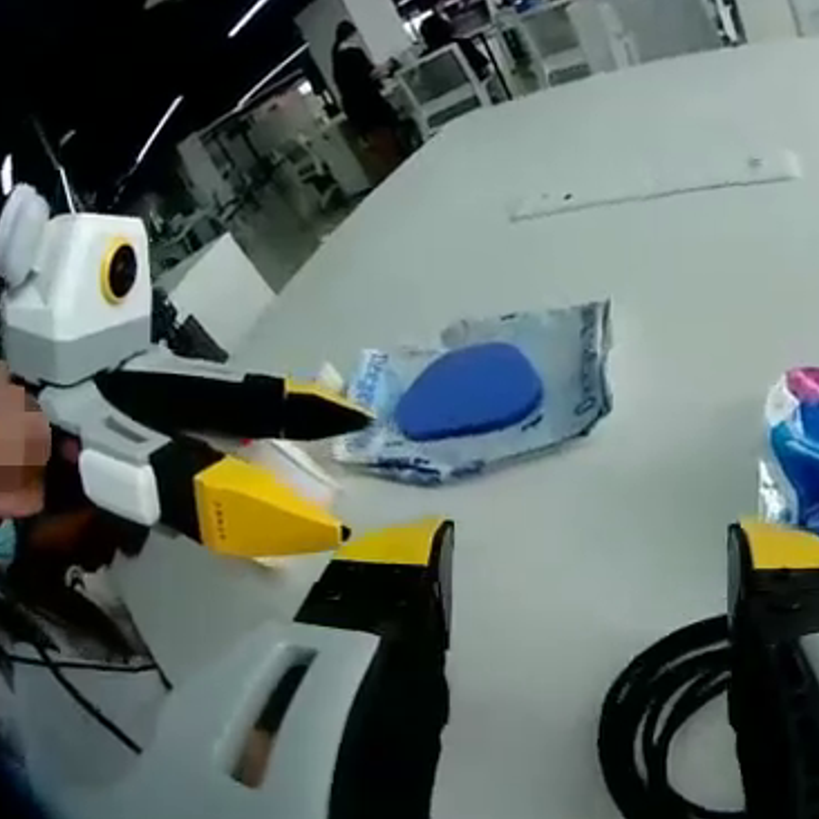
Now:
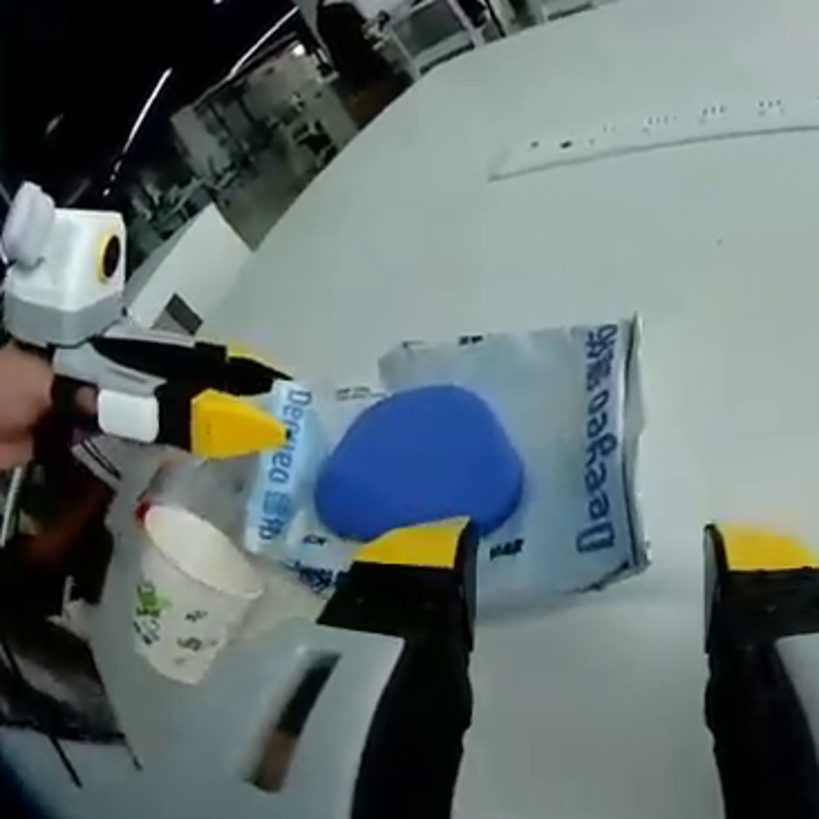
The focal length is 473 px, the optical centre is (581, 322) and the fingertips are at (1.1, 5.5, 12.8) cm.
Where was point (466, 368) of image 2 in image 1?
[507, 333]
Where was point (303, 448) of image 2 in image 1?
[382, 391]
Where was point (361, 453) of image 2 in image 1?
[428, 390]
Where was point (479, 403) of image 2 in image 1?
[518, 352]
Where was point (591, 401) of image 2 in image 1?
[584, 343]
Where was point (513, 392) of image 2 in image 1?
[537, 345]
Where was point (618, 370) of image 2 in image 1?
[598, 330]
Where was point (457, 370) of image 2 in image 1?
[500, 334]
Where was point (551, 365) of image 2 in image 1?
[560, 329]
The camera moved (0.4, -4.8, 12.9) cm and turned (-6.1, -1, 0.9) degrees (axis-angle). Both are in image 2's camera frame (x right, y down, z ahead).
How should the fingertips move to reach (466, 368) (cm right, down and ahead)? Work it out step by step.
Same point in image 1: (507, 333)
Lens distortion: small
Without the rotation = (507, 333) rotated by (6.1, 1, -0.9) degrees = (515, 284)
Shift in y = 284 − 368 = -84 px
Pixels from centre = 284 − 322 = -38 px
Depth = (focal length × move down − pixels from centre × move ahead) / shift = (473 × (-4.8) − (-38) × 12.9) / (-84) = (-2270.4 − (-490.2)) / (-84) = -1780.2 / (-84) = 21.2 cm
Right of the camera ≈ -5.3 cm
Down from the camera ≈ 2.1 cm
Offset = (right, down, depth) − fingertips = (-5.3, 2.1, 21.2) − (1.1, 5.5, 12.8) = (-6.4, -3.4, 8.4) cm
Would closing now pinch that exact spot? no
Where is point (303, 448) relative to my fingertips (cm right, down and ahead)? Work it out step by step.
Same point in image 1: (382, 391)
Lens distortion: too large to triangulate
Estimated depth ≈ 21.8 cm
Right of the camera ≈ -15.2 cm
Down from the camera ≈ 6.9 cm
Offset = (right, down, depth) − fingertips = (-15.2, 6.9, 21.8) − (1.1, 5.5, 12.8) = (-16.3, 1.4, 9.0) cm
Would closing now pinch that exact spot? no
